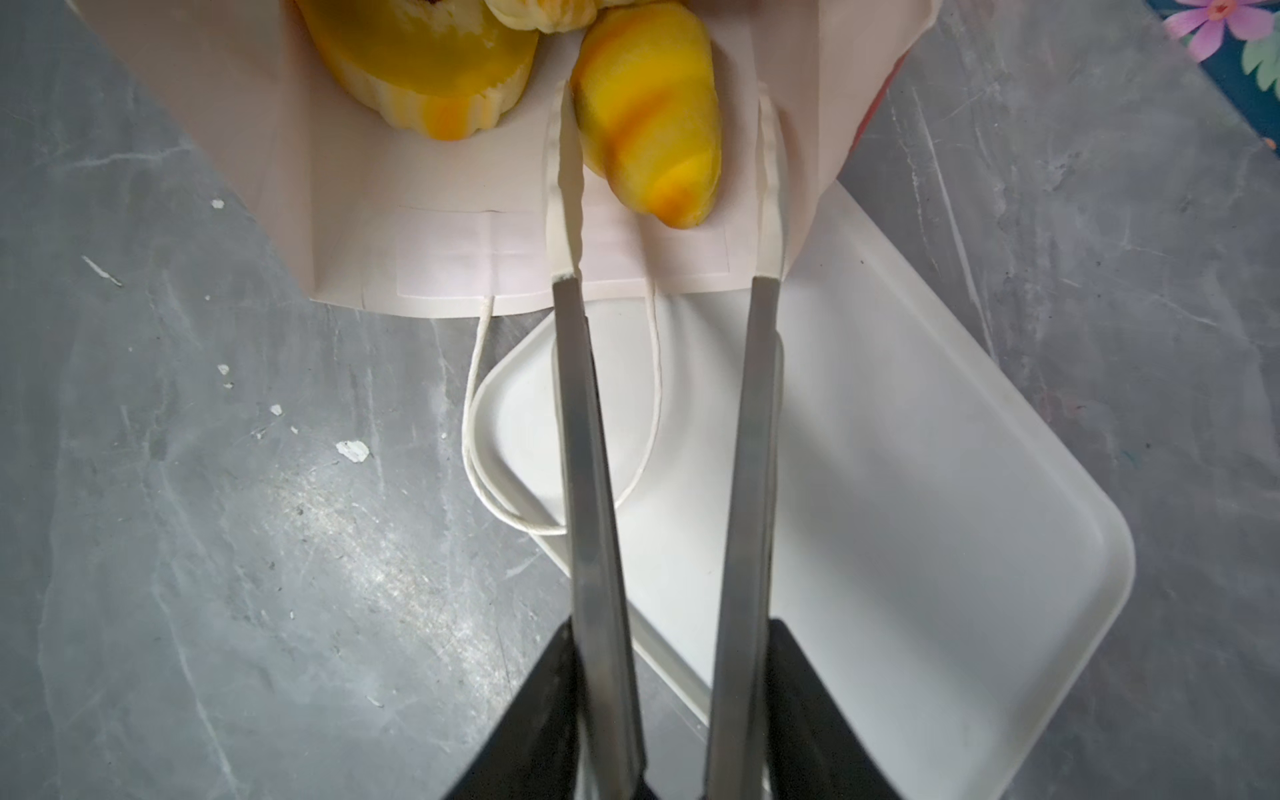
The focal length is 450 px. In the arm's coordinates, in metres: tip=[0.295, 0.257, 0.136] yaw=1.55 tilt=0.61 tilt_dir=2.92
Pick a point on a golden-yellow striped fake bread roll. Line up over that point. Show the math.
Golden-yellow striped fake bread roll: at (651, 125)
Going straight down, the gripper lands at: (629, 535)
Gap right in the picture ~ 0.003 m
Gap up in the picture ~ 0.150 m
Picture right, in the arm's axes = (cos(yaw), sin(yaw)) = (cos(1.55), sin(1.55)) = (0.021, 1.000)
Picture up, in the arm's axes = (-sin(yaw), cos(yaw)) = (-1.000, 0.021)
Move = gap right * picture right + gap up * picture up = 0.003 * (0.021, 1.000) + 0.150 * (-1.000, 0.021) = (-0.150, 0.006) m
Goal = tip + move = (0.295, 0.257) + (-0.150, 0.006) = (0.145, 0.263) m
Length of the move = sqrt((-0.150)**2 + 0.006**2) = 0.150 m
Lined up already (within 0.02 m)? 0.150 >= 0.02, so no
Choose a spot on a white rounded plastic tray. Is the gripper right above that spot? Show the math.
White rounded plastic tray: at (935, 499)
Going straight down, the gripper lands at: (629, 535)
Gap right in the picture ~ 0.161 m
Gap up in the picture ~ 0.013 m
Picture right, in the arm's axes = (cos(yaw), sin(yaw)) = (cos(1.55), sin(1.55)) = (0.021, 1.000)
Picture up, in the arm's axes = (-sin(yaw), cos(yaw)) = (-1.000, 0.021)
Move = gap right * picture right + gap up * picture up = 0.161 * (0.021, 1.000) + 0.013 * (-1.000, 0.021) = (-0.010, 0.161) m
Goal = tip + move = (0.295, 0.257) + (-0.010, 0.161) = (0.285, 0.418) m
Length of the move = sqrt((-0.010)**2 + 0.161**2) = 0.161 m
Lined up (within 0.02 m)? 0.161 >= 0.02, so no
